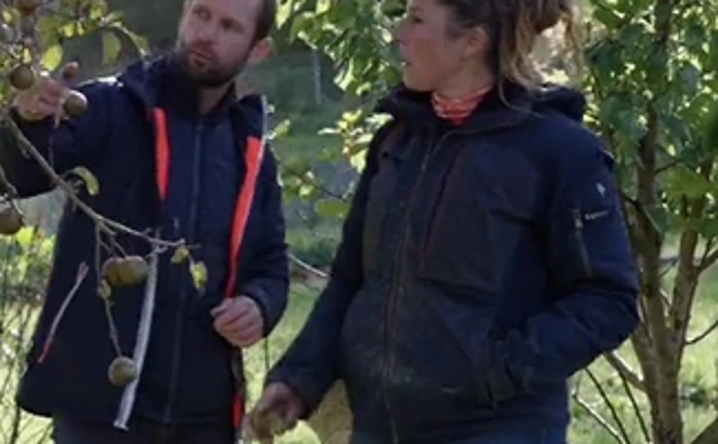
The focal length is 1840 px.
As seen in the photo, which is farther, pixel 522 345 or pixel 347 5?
pixel 347 5

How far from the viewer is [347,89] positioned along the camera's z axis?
4434 mm

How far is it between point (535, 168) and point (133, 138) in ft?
2.85

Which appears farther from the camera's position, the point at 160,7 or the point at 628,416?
the point at 160,7

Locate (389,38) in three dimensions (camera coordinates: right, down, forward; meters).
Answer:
(0.07, -0.42, 4.19)

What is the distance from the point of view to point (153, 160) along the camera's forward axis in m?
3.69

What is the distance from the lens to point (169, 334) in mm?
3636

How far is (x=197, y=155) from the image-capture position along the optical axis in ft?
12.1

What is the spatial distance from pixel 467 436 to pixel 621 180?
1.12m

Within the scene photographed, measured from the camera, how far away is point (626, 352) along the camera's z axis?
8748 mm

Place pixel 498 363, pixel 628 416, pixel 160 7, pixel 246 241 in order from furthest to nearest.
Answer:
pixel 160 7, pixel 628 416, pixel 246 241, pixel 498 363

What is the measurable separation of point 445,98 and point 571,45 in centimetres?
39

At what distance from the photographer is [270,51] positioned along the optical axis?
386 centimetres

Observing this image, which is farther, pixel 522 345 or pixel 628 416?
pixel 628 416

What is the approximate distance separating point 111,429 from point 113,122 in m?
0.61

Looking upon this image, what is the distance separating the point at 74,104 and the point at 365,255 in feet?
4.31

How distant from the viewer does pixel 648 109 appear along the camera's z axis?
3.96 meters

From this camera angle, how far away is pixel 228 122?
12.4 feet

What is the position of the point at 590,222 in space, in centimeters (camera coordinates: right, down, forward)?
(42, 0, 328)

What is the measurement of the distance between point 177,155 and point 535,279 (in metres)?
0.80

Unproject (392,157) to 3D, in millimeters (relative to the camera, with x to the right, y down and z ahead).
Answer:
(63, -121, 3460)

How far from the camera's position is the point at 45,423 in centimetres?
787

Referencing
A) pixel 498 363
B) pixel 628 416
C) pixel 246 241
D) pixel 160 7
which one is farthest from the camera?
pixel 160 7
